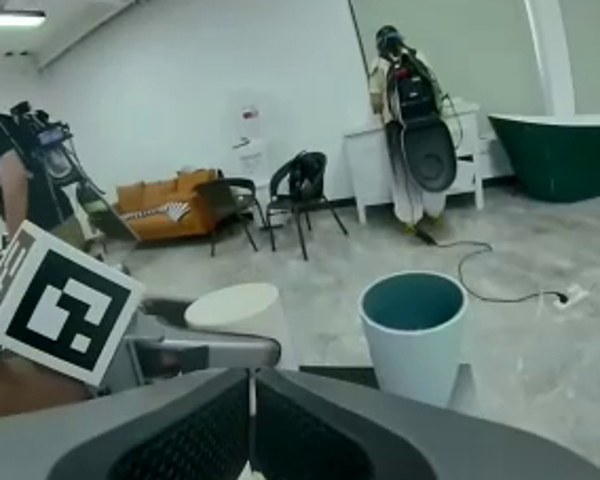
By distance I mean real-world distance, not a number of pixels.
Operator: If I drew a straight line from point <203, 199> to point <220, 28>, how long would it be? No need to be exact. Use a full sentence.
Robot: The actual distance between point <203, 199> and point <220, 28> is close to 1.64 metres.
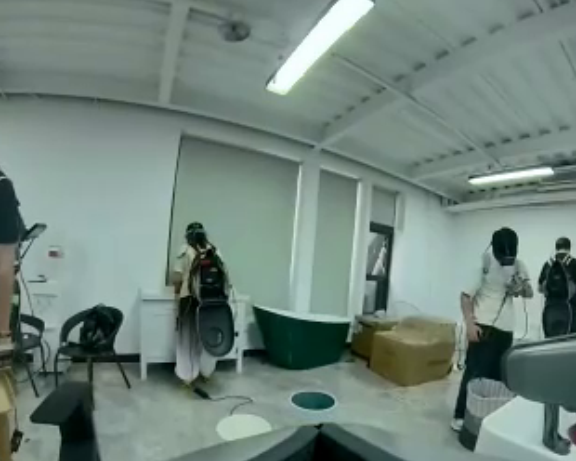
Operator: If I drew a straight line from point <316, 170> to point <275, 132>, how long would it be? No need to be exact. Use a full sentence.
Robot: The actual distance between point <316, 170> and point <275, 132> is close to 0.78 metres.
